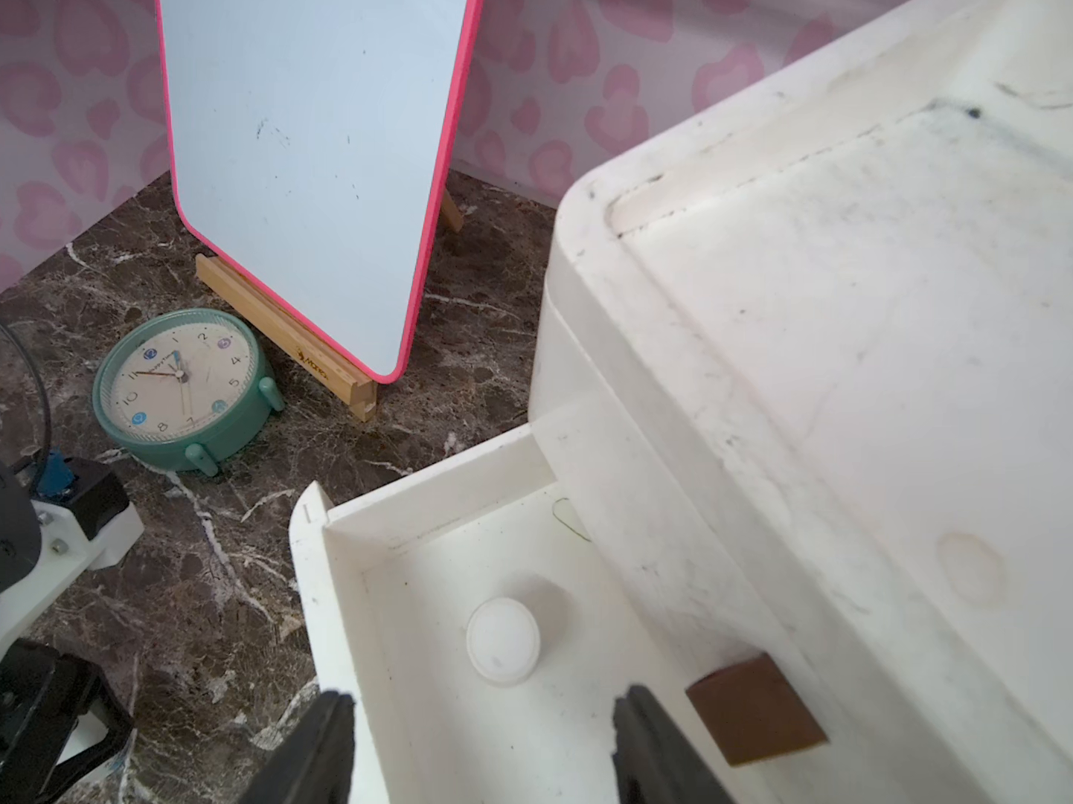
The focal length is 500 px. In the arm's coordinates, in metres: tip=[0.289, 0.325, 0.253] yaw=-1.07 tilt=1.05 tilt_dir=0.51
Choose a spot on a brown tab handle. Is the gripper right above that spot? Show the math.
Brown tab handle: pixel (758, 706)
Spot straight below the gripper: (482, 760)
Error right in the image ~ 0.070 m
Error up in the image ~ 0.006 m
Image right, in the arm's axes = (cos(yaw), sin(yaw)) = (cos(-1.07), sin(-1.07)) = (0.480, -0.877)
Image up, in the arm's axes = (-sin(yaw), cos(yaw)) = (0.877, 0.480)
Move = error right * image right + error up * image up = 0.070 * (0.480, -0.877) + 0.006 * (0.877, 0.480) = (0.039, -0.059) m
New position = tip + move = (0.289, 0.325) + (0.039, -0.059) = (0.328, 0.266) m
Distance to move = sqrt(0.039**2 + (-0.059)**2) = 0.071 m
Lined up (within 0.02 m)? 0.071 >= 0.02, so no
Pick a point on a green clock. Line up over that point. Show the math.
Green clock: pixel (181, 387)
Spot straight below the gripper: (482, 760)
Error right in the image ~ -0.234 m
Error up in the image ~ 0.229 m
Image right, in the arm's axes = (cos(yaw), sin(yaw)) = (cos(-1.07), sin(-1.07)) = (0.480, -0.877)
Image up, in the arm's axes = (-sin(yaw), cos(yaw)) = (0.877, 0.480)
Move = error right * image right + error up * image up = -0.234 * (0.480, -0.877) + 0.229 * (0.877, 0.480) = (0.089, 0.315) m
New position = tip + move = (0.289, 0.325) + (0.089, 0.315) = (0.378, 0.640) m
Distance to move = sqrt(0.089**2 + 0.315**2) = 0.327 m
Lined up before the move (within 0.02 m)? 0.327 >= 0.02, so no
